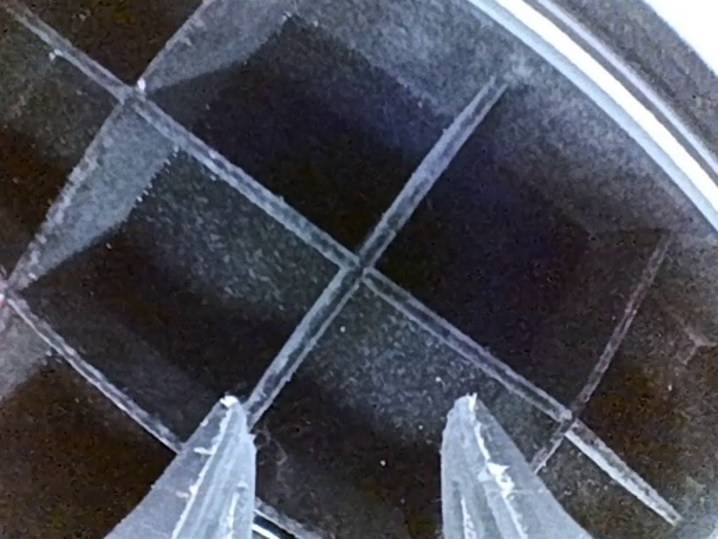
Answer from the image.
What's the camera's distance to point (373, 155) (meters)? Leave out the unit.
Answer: 0.186
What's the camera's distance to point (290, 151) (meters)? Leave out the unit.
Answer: 0.184
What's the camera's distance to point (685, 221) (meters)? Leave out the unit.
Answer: 0.132
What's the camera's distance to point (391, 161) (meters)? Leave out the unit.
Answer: 0.186
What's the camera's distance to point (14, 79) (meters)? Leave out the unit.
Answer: 0.161
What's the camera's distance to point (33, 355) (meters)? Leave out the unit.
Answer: 0.162
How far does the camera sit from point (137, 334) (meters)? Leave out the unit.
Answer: 0.180
